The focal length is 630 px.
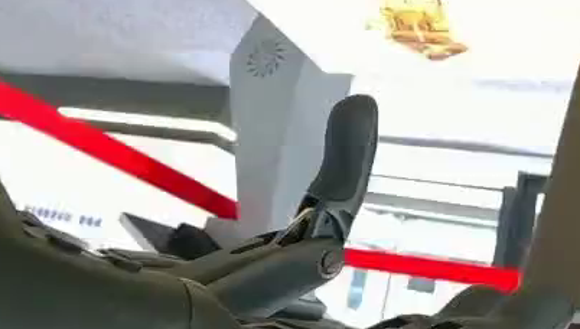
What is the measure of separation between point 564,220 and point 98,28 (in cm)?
322.1

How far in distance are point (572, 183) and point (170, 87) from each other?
3.68 m

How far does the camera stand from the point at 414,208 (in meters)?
4.00

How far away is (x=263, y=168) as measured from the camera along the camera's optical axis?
1.31m

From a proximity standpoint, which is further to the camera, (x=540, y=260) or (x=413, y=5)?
(x=413, y=5)

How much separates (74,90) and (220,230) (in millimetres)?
3047

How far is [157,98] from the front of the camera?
3765mm

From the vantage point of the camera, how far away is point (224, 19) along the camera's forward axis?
265.8cm

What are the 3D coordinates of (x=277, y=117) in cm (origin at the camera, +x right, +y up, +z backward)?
(-2.1, 10.1, -133.5)

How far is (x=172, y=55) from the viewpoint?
10.820ft

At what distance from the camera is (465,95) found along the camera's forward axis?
111.48 inches

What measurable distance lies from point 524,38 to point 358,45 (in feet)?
0.53

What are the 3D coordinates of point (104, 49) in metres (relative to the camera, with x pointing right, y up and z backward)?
(-0.965, 0.618, -3.459)

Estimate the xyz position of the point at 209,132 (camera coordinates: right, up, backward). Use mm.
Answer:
(-427, 189, -3581)

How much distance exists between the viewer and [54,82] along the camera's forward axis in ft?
13.66

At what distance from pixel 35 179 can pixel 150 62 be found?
125.8 cm

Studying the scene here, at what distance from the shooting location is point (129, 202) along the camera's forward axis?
3802mm

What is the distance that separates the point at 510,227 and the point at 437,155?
1.965ft

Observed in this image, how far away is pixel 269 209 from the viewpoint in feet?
4.17
